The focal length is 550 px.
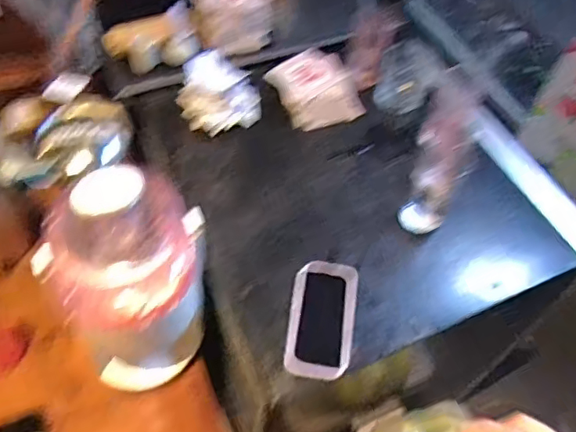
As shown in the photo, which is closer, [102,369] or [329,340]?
[329,340]

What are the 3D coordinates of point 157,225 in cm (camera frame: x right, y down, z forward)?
(-16.7, 1.2, 70.9)

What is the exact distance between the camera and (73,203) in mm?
667

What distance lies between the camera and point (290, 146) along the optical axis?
2.966 ft

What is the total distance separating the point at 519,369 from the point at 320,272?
100.4 cm

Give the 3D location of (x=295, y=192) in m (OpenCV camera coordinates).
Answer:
(0.012, -0.037, 0.856)

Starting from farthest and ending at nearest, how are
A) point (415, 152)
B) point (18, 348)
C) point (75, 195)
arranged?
1. point (415, 152)
2. point (18, 348)
3. point (75, 195)

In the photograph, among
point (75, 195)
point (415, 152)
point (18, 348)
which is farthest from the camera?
point (415, 152)

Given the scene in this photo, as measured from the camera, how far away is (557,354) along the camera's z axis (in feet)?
4.85

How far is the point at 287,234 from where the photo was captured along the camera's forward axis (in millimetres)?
826

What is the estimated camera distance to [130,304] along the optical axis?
0.71 meters

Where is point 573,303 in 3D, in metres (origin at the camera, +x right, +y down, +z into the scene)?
(0.745, 0.228, 1.442)

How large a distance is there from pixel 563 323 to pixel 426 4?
1354 mm

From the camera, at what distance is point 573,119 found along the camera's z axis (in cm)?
145.3

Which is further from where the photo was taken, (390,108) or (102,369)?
(390,108)

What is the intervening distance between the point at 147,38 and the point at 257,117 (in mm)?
232

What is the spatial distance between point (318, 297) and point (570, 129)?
1069mm

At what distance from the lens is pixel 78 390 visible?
0.79m

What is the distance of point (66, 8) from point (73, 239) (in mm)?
378

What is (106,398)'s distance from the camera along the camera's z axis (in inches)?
31.24

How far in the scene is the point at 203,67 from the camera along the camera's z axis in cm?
89.3

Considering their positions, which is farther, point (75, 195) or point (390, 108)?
point (390, 108)

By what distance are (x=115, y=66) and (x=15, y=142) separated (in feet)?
0.69
